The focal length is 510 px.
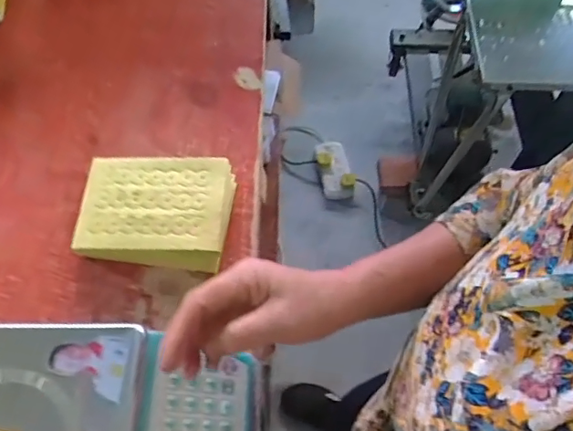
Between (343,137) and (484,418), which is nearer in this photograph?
(484,418)

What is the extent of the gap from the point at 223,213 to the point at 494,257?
31.6cm

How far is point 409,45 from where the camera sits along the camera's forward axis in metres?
1.74

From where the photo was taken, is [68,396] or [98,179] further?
[98,179]

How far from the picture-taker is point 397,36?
177.5cm

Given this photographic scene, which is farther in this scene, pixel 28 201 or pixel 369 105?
pixel 369 105

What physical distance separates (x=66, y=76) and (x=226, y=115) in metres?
0.23

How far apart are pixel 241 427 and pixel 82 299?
228 millimetres

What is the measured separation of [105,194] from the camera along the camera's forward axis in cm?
57.7

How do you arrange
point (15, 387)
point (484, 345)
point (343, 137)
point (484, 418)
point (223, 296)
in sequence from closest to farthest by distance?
1. point (484, 418)
2. point (484, 345)
3. point (223, 296)
4. point (15, 387)
5. point (343, 137)

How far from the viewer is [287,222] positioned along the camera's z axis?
1.57m

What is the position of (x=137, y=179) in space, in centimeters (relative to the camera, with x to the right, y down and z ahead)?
(-17.0, -4.1, 58.5)

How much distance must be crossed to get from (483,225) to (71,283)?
433 mm

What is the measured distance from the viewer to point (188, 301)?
0.37 metres

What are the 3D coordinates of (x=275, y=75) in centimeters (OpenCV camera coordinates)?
(-2.6, -31.5, 115.3)

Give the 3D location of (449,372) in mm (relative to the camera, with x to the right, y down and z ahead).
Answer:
(96, 92, 301)

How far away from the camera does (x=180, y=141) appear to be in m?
0.66

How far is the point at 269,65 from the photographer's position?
1141 millimetres

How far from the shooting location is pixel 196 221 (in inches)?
21.99

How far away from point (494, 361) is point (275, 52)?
100.8 cm

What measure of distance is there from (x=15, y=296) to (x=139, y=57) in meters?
0.36

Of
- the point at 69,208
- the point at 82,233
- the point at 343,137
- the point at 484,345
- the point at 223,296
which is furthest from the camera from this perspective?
the point at 343,137

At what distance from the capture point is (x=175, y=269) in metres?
0.57
